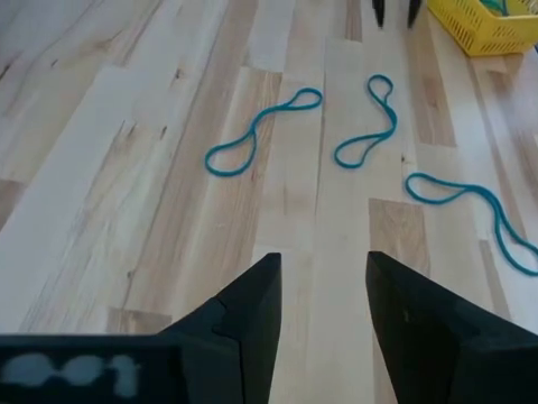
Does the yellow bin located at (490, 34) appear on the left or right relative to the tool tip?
right
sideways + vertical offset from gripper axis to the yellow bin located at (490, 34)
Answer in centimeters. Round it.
Go 21 cm right and 10 cm up.
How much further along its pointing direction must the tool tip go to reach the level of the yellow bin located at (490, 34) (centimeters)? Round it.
About 35 cm along the axis.
